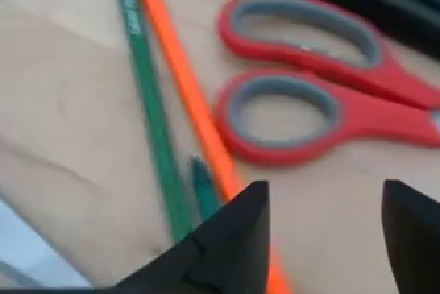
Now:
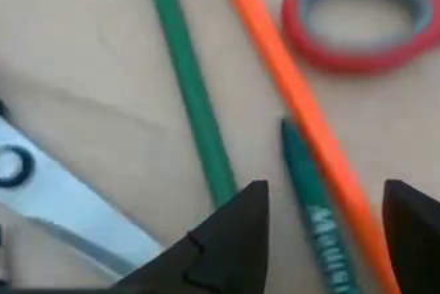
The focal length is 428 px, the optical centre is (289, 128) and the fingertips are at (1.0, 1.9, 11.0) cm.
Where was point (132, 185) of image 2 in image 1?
[74, 236]
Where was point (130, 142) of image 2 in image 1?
[77, 198]
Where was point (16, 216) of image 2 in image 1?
out of view
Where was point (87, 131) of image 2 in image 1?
[41, 185]
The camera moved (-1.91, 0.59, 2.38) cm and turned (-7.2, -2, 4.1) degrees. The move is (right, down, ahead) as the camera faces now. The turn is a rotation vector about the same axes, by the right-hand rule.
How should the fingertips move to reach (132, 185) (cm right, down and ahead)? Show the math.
In image 1: (74, 236)
Lens distortion: small
Without the rotation = (74, 236) rotated by (7.2, 2, -4.1) degrees = (103, 193)
Shift in x = 103 − 132 = -29 px
Pixels from centre = 103 − 289 = -186 px
Depth = (focal length × move right − pixels from centre × move ahead) / shift = (428 × (-1.91) − (-186) × 2.38) / (-29) = (-817.48 − (-442.68)) / (-29) = -374.8 / (-29) = 12.9 cm
Right of the camera = (x − centre x) × depth / focal length = (132 − 289) × 12.9 / 428 = -4.7 cm
Down from the camera = (y − centre y) × depth / focal length = (185 − 128) × 12.9 / 428 = 1.7 cm
Offset = (right, down, depth) − fingertips = (-4.7, 1.7, 12.9) − (1.0, 1.9, 11.0) = (-5.7, -0.2, 1.9) cm
Would closing now pinch that exact spot? no
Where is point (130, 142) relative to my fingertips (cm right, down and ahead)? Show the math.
In image 1: (77, 198)
Lens distortion: small, but the parallax is too slight for a reliable depth
Estimated depth ≈ 12.3 cm
Right of the camera = (x − centre x) × depth / focal length = (130 − 289) × 12.3 / 428 = -4.6 cm
Down from the camera = (y − centre y) × depth / focal length = (142 − 128) × 12.3 / 428 = 0.4 cm
Offset = (right, down, depth) − fingertips = (-4.6, 0.4, 12.3) − (1.0, 1.9, 11.0) = (-5.6, -1.5, 1.3) cm
Would closing now pinch that exact spot? no
